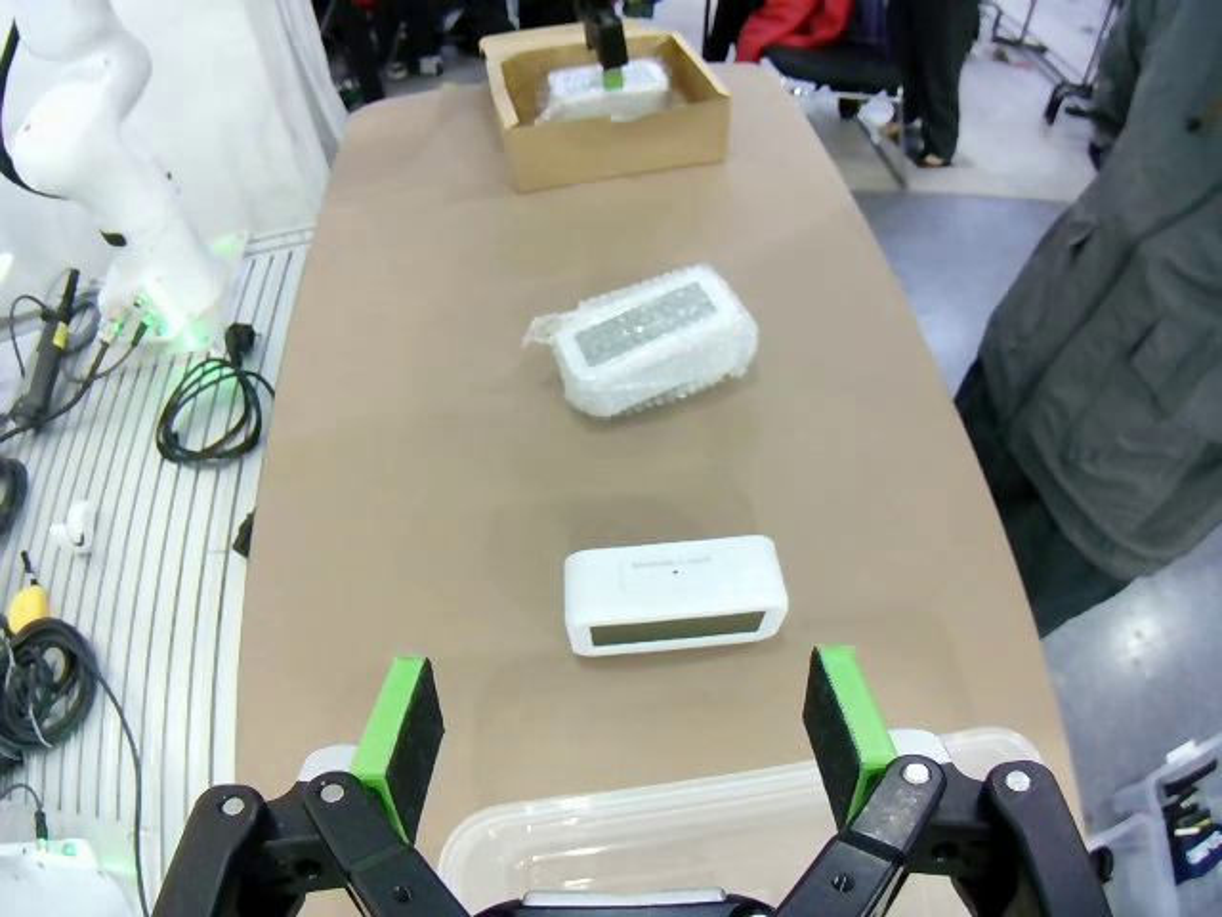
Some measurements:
With y measured upward from the image's bottom edge, which of the wrapped clock at 650,339 or the unwrapped clock at 676,593 comes first when sorting by y descending?
the wrapped clock
With a dark bar growing down from the image's top, would the wrapped clock at 650,339 stay uncovered longer than the unwrapped clock at 676,593?
no
